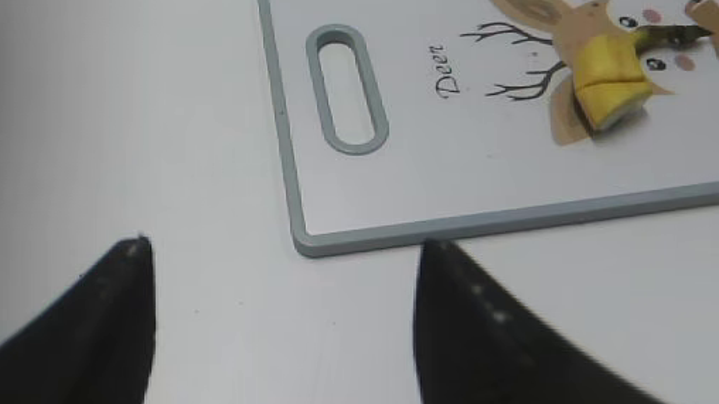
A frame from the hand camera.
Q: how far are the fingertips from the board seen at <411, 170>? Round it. I'd put it at 30 cm.
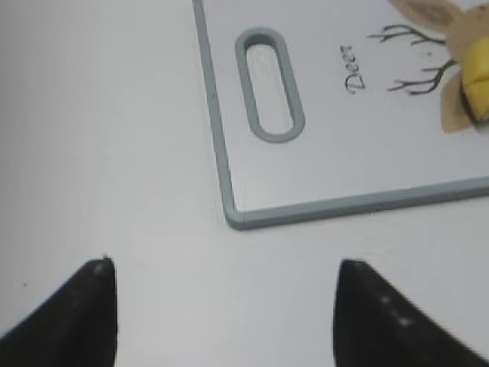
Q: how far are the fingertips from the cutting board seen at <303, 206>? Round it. I'd put it at 25 cm.
